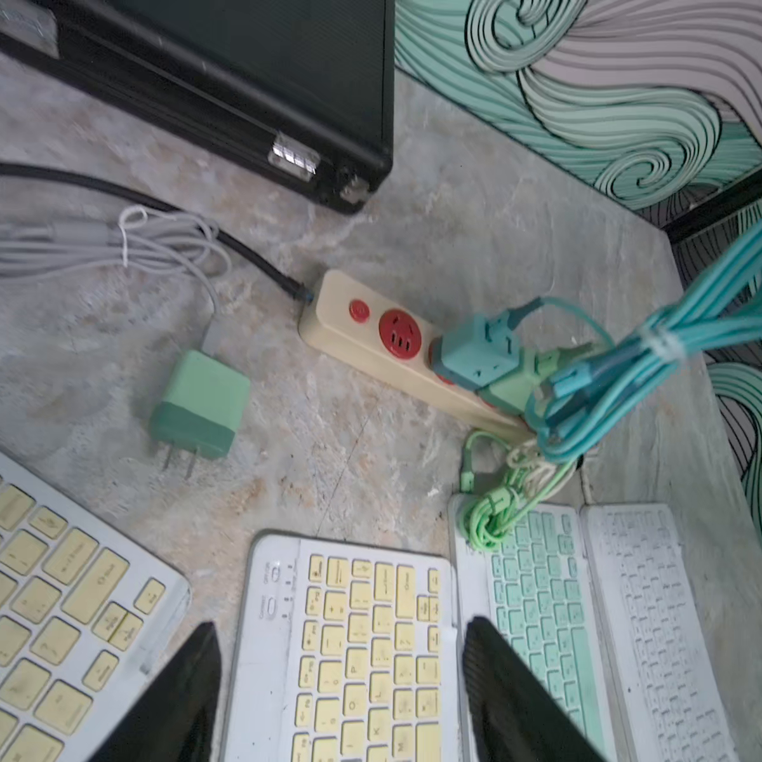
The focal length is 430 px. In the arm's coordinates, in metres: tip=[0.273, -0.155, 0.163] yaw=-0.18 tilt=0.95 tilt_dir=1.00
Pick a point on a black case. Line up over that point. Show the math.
Black case: pixel (265, 77)
Where the gripper would land: (199, 596)
Offset right in the picture ≈ -0.008 m (measured in the arm's xy plane; from this camera angle, the point appears right of the landing spot)
Offset up in the picture ≈ 0.287 m
Picture right, in the arm's axes = (cos(yaw), sin(yaw)) = (cos(-0.18), sin(-0.18)) = (0.984, -0.179)
Picture up, in the arm's axes = (-sin(yaw), cos(yaw)) = (0.179, 0.984)
Move = offset right · picture right + offset up · picture up = -0.008 · (0.984, -0.179) + 0.287 · (0.179, 0.984) = (0.044, 0.284) m
Target = tip + move = (0.273, -0.155) + (0.044, 0.284) = (0.317, 0.129) m
Length of the move = √(0.044² + 0.284²) = 0.287 m
Lined up before moving (within 0.02 m)? 0.287 ≥ 0.02, so no
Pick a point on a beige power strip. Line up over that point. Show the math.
Beige power strip: pixel (354, 324)
Where the gripper would land: (199, 596)
Offset right in the picture ≈ 0.078 m
Offset up in the picture ≈ 0.159 m
Picture right, in the arm's axes = (cos(yaw), sin(yaw)) = (cos(-0.18), sin(-0.18)) = (0.984, -0.179)
Picture up, in the arm's axes = (-sin(yaw), cos(yaw)) = (0.179, 0.984)
Move = offset right · picture right + offset up · picture up = 0.078 · (0.984, -0.179) + 0.159 · (0.179, 0.984) = (0.105, 0.142) m
Target = tip + move = (0.273, -0.155) + (0.105, 0.142) = (0.378, -0.013) m
Length of the move = √(0.105² + 0.142²) = 0.177 m
Lined up before moving (within 0.02 m)? 0.177 ≥ 0.02, so no
